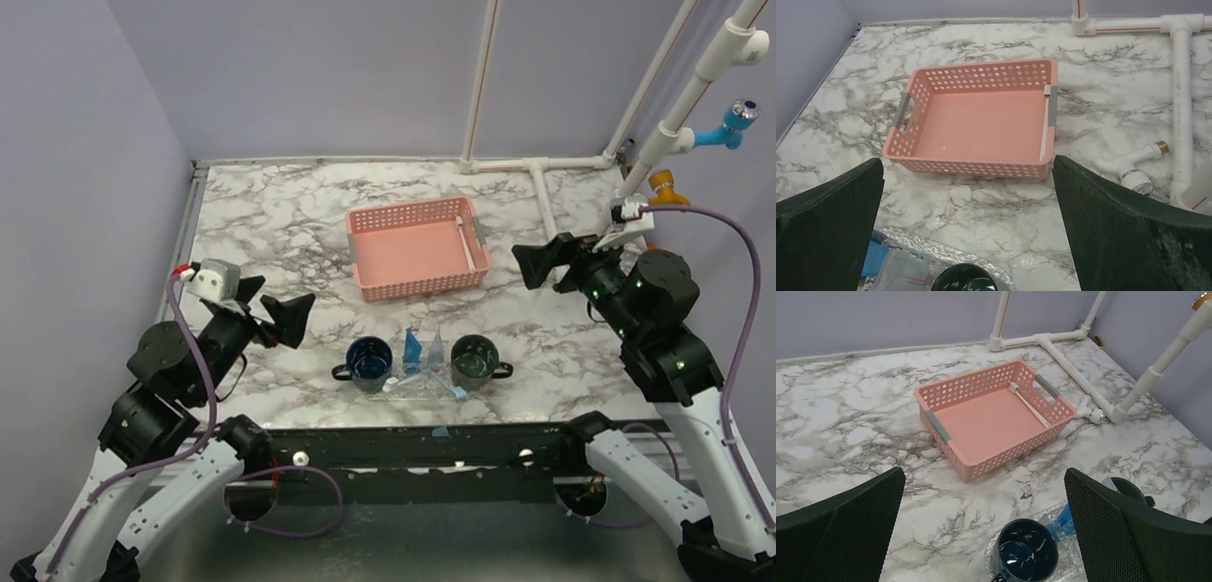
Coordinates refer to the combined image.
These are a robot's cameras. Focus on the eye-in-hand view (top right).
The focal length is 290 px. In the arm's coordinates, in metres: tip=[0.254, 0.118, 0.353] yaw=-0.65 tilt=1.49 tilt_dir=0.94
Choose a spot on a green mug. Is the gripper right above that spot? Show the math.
Green mug: at (966, 286)
Going straight down, the gripper lands at: (1043, 268)
Error right in the picture: about -0.104 m
Error up in the picture: about -0.022 m
Picture right, in the arm's axes = (cos(yaw), sin(yaw)) = (cos(-0.65), sin(-0.65)) = (0.796, -0.605)
Picture up, in the arm's axes = (-sin(yaw), cos(yaw)) = (0.605, 0.796)
Move = error right * picture right + error up * picture up = -0.104 * (0.796, -0.605) + (-0.022) * (0.605, 0.796) = (-0.096, 0.045) m
Target = tip + move = (0.254, 0.118) + (-0.096, 0.045) = (0.158, 0.163) m
Distance to move = sqrt((-0.096)^2 + 0.045^2) = 0.106 m
Lined up (within 0.02 m)? 0.106 >= 0.02, so no
